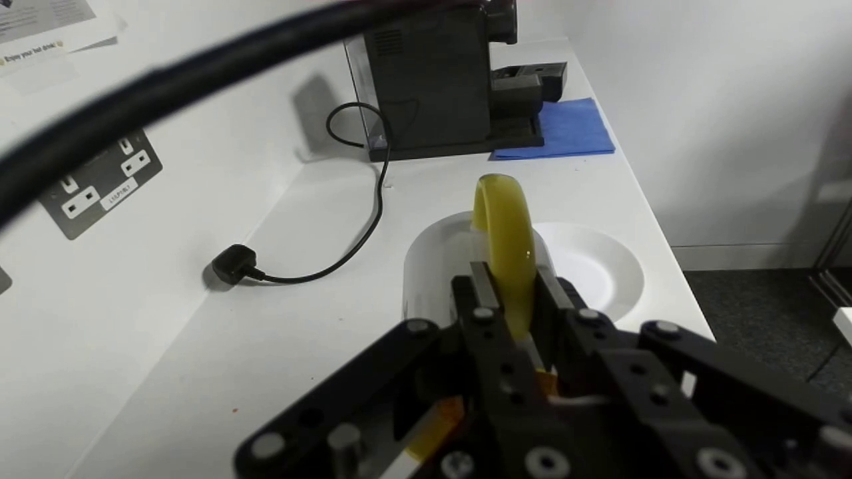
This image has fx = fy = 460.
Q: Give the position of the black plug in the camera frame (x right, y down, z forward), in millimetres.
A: (-232, 31, 575)
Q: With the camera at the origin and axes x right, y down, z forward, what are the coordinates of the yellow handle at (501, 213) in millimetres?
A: (28, -9, 157)
